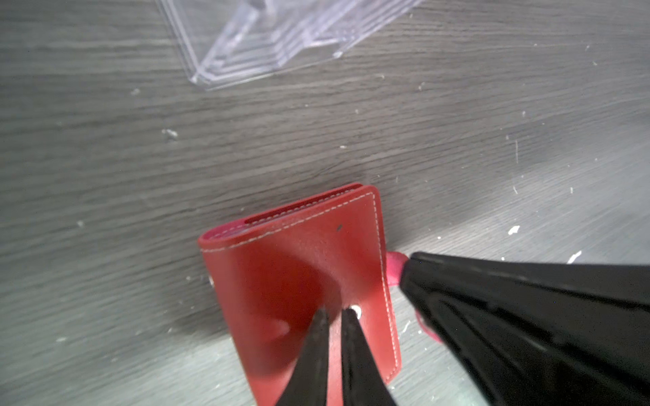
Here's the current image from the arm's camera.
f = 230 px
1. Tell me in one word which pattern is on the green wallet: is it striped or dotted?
red
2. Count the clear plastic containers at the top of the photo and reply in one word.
one
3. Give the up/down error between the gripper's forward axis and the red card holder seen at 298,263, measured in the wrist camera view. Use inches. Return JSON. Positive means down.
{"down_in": -1}
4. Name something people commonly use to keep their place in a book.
a bookmark
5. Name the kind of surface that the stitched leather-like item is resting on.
a grey wood-grain surface
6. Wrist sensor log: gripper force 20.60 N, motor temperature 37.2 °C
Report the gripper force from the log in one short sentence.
The gripper force is 20.60 N.
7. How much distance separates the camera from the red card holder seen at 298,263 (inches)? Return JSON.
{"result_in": 3}
